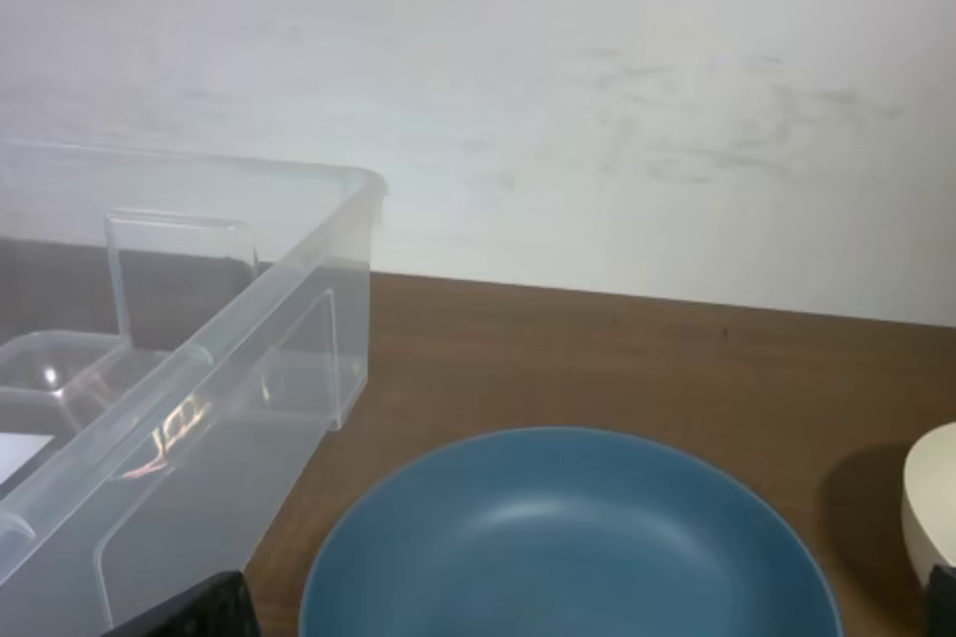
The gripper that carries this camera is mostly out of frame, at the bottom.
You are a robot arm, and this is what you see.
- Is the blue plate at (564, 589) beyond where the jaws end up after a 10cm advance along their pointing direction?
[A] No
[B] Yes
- [B] Yes
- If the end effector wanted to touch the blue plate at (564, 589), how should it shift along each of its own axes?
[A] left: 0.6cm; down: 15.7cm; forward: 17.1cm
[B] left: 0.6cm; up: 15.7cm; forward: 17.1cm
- [A] left: 0.6cm; down: 15.7cm; forward: 17.1cm
